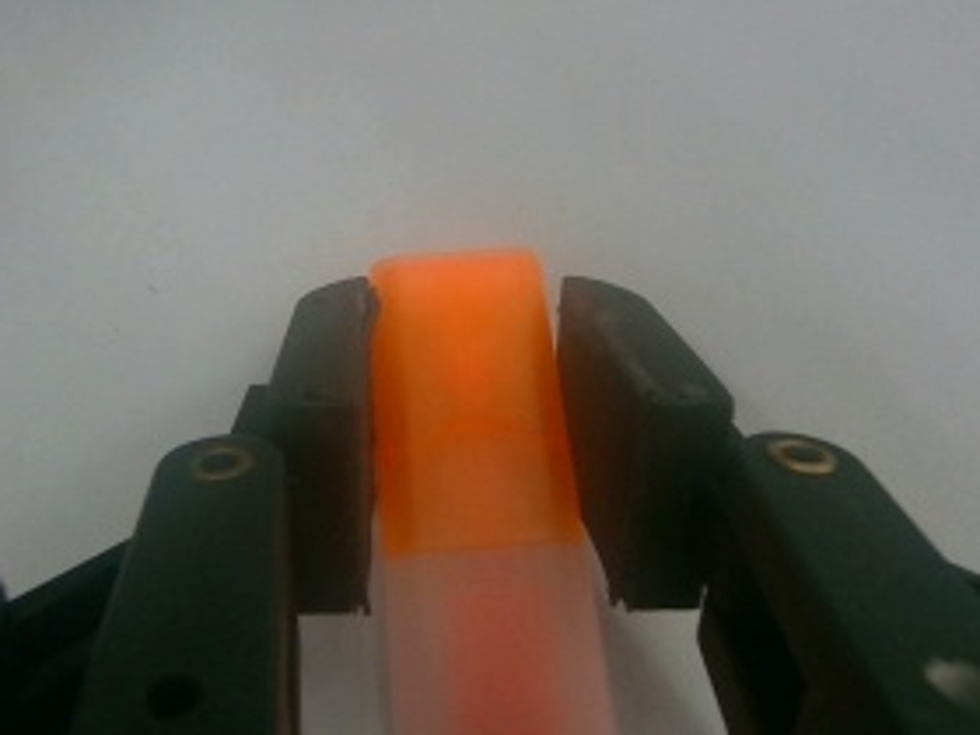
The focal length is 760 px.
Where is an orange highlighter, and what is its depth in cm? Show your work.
Location: (498, 677)
Opposite edges: (383, 521), (575, 507)
Size in the image = sqrt((575 - 383)^2 + (521 - 507)^2) = 193 px
Physical size: about 2.1 cm
Distance = focal length * physical size / size in the image = 760 * 2.1 / 193 = 8.3 cm
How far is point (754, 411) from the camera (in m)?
0.109
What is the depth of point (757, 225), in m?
0.122
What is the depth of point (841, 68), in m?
0.136
